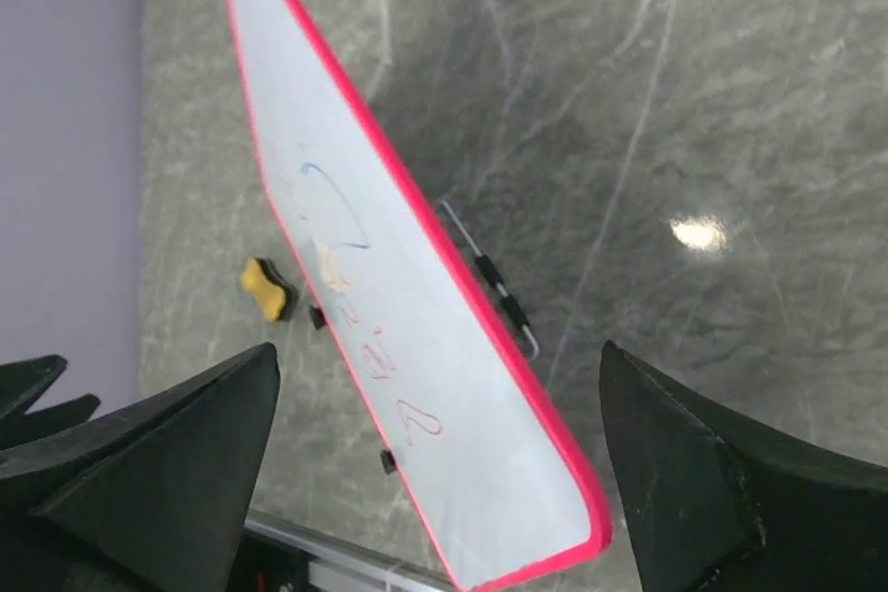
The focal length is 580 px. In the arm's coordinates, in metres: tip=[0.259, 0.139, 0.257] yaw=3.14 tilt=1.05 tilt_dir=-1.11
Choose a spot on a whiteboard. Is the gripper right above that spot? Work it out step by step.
Whiteboard: pixel (505, 489)
Where the gripper would land: (710, 323)
Error right in the image ≈ -0.039 m
Error up in the image ≈ -0.065 m
Image right, in the arm's axes = (cos(yaw), sin(yaw)) = (cos(3.14), sin(3.14)) = (-1.000, 0.002)
Image up, in the arm's axes = (-sin(yaw), cos(yaw)) = (-0.002, -1.000)
Move = error right × image right + error up × image up = -0.039 × (-1.000, 0.002) + (-0.065) × (-0.002, -1.000) = (0.039, 0.065) m
New position = tip + move = (0.259, 0.139) + (0.039, 0.065) = (0.298, 0.204) m
Length of the move = √(0.039² + 0.065²) = 0.076 m
Lined up (within 0.02 m)? 0.076 ≥ 0.02, so no
